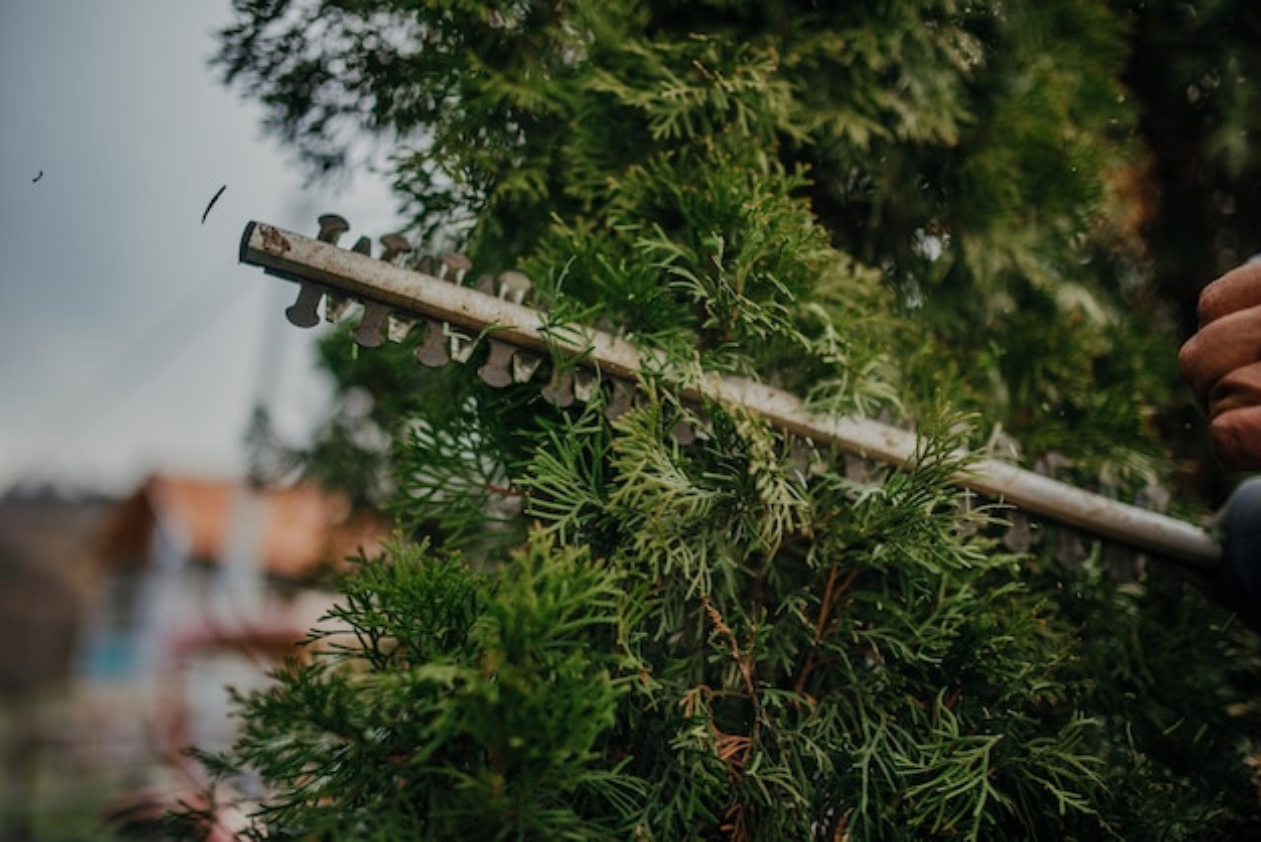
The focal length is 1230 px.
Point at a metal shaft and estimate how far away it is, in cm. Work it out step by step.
Position in the image: (732, 391)
Edge pixels: (248, 238), (1215, 552)
Apparent size = sqrt((1215 - 248)^2 + (552 - 238)^2) = 1017 px
Physical size ≈ 52.0 cm
Distance from the camera = focal length * physical size / apparent size = 1230 * 52.0 / 1017 = 62.9 cm
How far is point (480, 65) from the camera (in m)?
0.671
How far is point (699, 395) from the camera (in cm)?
63.0
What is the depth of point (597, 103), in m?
0.678
